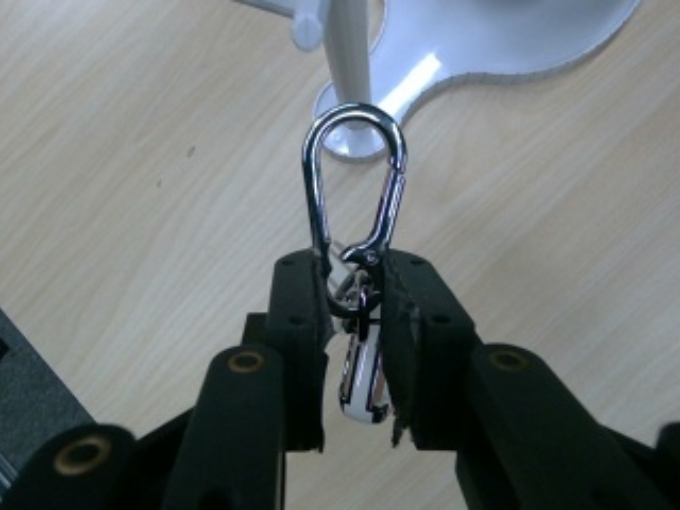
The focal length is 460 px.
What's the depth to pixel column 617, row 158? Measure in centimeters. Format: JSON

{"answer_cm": 30.4}

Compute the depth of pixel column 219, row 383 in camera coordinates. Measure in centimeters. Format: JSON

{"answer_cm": 6.6}

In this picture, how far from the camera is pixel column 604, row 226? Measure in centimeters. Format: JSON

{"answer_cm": 30.3}

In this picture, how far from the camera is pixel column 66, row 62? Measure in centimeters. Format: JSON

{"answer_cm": 33.8}

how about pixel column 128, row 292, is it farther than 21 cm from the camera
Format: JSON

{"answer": true}

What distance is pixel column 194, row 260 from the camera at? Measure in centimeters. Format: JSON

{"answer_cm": 32.5}

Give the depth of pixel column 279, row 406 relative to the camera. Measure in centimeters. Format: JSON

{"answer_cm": 6.2}

